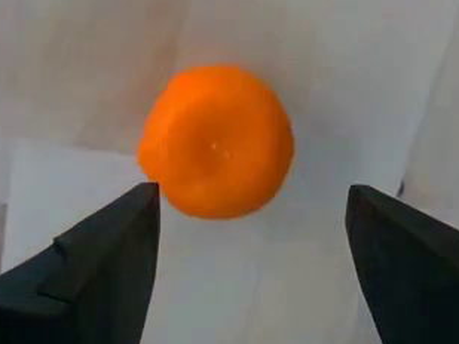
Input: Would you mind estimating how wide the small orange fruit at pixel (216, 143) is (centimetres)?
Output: 4.4
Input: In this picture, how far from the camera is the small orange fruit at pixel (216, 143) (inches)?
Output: 5.2
